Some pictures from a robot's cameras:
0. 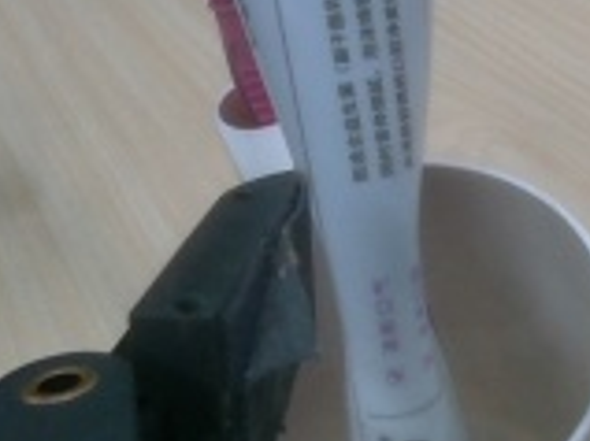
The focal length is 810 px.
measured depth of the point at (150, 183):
12.9 inches
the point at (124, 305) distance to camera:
11.3 inches
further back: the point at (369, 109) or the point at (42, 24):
the point at (42, 24)
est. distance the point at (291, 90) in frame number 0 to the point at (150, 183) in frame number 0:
8.2 inches
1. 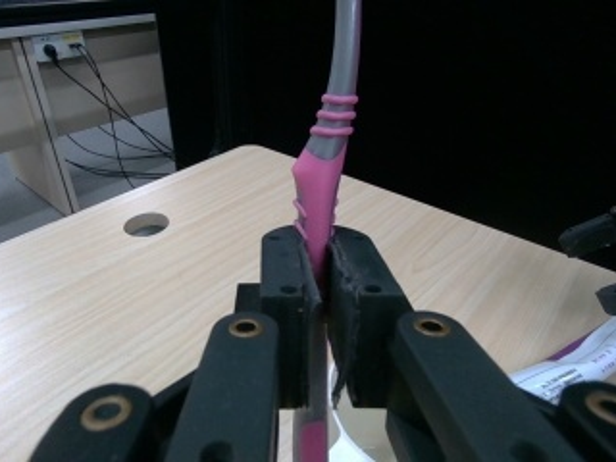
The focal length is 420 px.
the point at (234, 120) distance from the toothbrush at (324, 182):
40.1 inches
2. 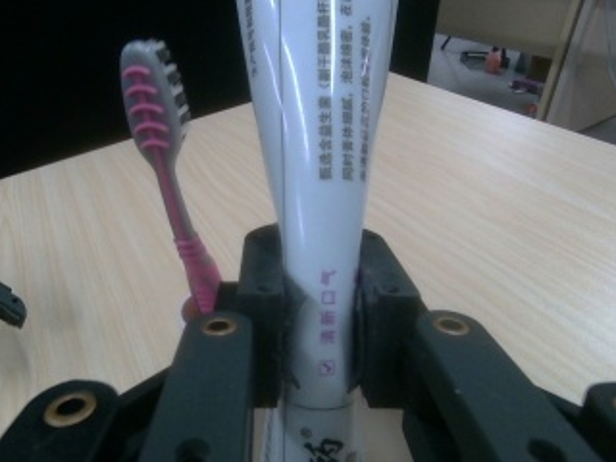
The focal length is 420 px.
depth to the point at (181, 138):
4.7 inches
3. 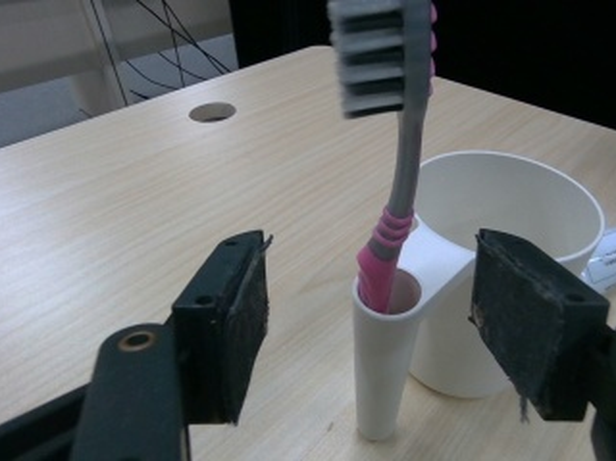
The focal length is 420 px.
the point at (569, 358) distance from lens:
2.7 inches
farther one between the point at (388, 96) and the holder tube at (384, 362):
the holder tube at (384, 362)
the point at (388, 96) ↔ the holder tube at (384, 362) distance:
3.4 inches
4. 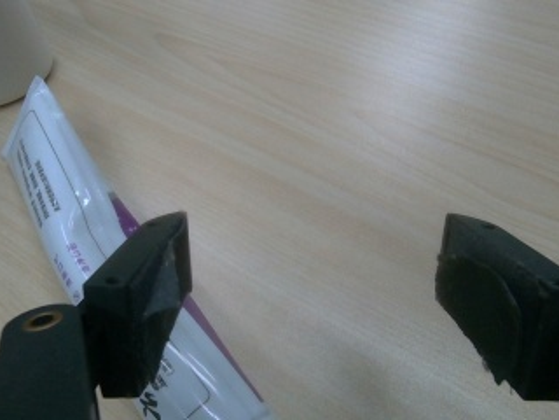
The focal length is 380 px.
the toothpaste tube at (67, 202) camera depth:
5.5 inches
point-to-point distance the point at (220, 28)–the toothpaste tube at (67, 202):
6.8 inches
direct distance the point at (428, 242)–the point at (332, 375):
2.9 inches
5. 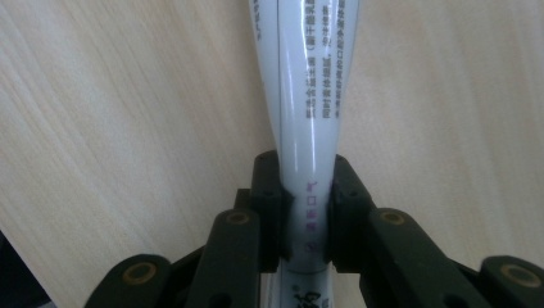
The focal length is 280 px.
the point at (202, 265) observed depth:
2.1 inches
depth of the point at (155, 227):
4.7 inches
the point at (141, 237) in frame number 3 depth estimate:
11.9 inches
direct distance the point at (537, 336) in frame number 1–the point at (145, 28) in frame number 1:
69.7 inches
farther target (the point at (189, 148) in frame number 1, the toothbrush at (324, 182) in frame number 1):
the point at (189, 148) in frame number 1
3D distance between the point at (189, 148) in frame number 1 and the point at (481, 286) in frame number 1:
52.0 inches
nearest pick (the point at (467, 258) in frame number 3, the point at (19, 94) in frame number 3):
the point at (467, 258) in frame number 3
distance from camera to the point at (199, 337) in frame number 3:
2.8 inches
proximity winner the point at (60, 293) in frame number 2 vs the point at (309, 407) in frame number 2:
the point at (309, 407) in frame number 2
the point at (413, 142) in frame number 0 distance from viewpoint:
5.0 inches
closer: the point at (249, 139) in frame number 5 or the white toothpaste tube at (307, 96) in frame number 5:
the white toothpaste tube at (307, 96) in frame number 5
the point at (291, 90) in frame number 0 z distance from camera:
4.9 inches
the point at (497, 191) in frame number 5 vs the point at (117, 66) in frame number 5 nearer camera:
the point at (117, 66) in frame number 5
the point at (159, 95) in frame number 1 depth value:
70.3 inches
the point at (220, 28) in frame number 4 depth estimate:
10.2 inches
